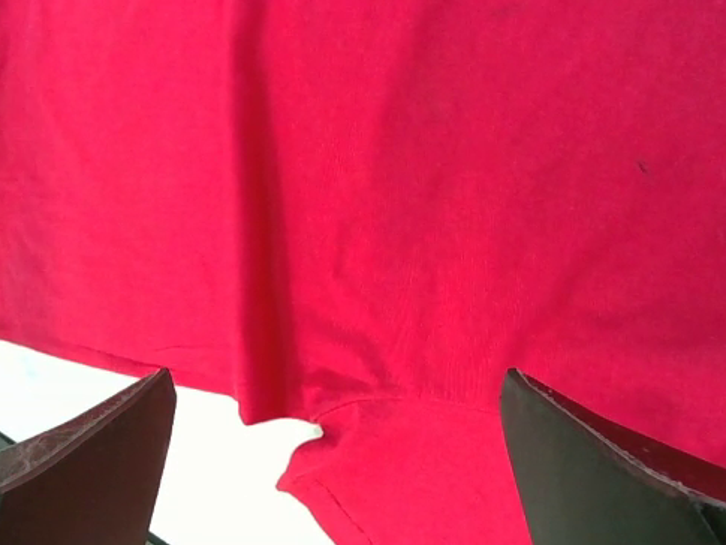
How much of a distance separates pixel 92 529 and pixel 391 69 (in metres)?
0.211

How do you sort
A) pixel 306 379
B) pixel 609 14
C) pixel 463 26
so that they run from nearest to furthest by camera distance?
pixel 609 14
pixel 463 26
pixel 306 379

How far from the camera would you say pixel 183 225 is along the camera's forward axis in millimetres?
331

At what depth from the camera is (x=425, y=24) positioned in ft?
0.793

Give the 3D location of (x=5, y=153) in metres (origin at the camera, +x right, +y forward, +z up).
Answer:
(-0.261, 0.420, 0.087)

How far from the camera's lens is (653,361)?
8.34 inches

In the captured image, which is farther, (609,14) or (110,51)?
(110,51)

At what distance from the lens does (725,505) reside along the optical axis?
67 mm

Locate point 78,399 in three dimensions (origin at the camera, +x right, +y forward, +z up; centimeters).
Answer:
(-21.1, 42.0, -9.4)

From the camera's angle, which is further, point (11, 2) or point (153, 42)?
point (11, 2)

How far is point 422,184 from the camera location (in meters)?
0.251

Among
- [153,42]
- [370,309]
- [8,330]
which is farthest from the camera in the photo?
[8,330]

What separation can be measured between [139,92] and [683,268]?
29.1cm

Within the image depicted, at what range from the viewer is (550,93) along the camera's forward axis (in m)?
0.218

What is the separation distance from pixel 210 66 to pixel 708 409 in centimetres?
27.2

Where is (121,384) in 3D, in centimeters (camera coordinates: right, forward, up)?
(-16.4, 38.9, -7.6)

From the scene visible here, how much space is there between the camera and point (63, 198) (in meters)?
0.389

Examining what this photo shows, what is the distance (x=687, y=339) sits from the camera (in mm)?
205

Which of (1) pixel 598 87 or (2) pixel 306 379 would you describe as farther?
(2) pixel 306 379

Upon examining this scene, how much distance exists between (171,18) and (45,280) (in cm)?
21.6

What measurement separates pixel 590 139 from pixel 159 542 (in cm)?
37.1

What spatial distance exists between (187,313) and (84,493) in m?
0.251

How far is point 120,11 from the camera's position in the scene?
337mm
